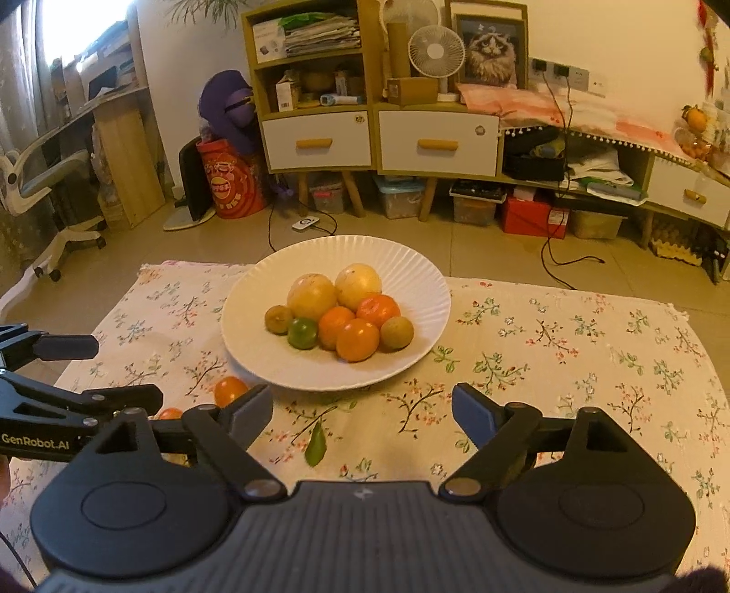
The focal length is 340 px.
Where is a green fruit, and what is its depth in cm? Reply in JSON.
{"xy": [302, 330], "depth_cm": 29.0}
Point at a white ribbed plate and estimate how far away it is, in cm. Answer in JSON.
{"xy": [411, 278], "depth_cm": 33.4}
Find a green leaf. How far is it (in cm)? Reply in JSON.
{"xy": [315, 451], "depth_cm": 23.8}
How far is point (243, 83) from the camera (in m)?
1.016
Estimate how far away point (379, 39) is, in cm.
81.5
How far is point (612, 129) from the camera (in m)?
0.713
